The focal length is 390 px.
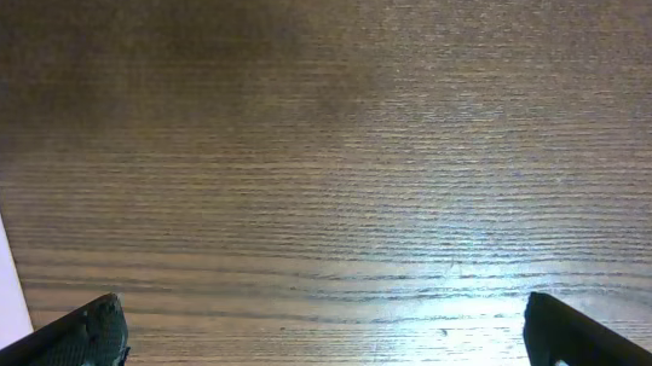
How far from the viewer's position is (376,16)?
146 millimetres

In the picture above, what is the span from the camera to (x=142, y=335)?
0.168 m

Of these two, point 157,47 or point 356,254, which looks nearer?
point 157,47

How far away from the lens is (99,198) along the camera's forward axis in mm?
154

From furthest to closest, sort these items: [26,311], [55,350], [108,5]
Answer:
1. [26,311]
2. [108,5]
3. [55,350]

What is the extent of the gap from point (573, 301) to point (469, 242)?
56 mm

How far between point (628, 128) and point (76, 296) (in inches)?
9.36

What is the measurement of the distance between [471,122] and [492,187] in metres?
0.029

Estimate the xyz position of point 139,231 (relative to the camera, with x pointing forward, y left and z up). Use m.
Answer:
(0.158, 0.076, -0.020)

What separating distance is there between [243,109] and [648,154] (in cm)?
16.5

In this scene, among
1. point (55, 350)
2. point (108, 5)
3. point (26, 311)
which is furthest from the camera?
point (26, 311)

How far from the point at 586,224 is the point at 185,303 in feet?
0.566

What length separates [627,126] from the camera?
0.160m

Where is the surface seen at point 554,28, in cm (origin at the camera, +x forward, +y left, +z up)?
(15.0, -8.7, 5.9)

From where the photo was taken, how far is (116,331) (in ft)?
0.301

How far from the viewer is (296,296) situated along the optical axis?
16.8 cm

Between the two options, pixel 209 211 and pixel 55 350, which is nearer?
pixel 55 350

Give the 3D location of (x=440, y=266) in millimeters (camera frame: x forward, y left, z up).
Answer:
(168, -48, -35)

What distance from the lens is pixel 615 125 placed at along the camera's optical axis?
15.9cm

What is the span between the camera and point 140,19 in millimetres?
141

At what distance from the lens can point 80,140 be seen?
0.490ft

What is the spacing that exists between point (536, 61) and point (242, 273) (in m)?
0.145

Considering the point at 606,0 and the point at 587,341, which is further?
the point at 606,0
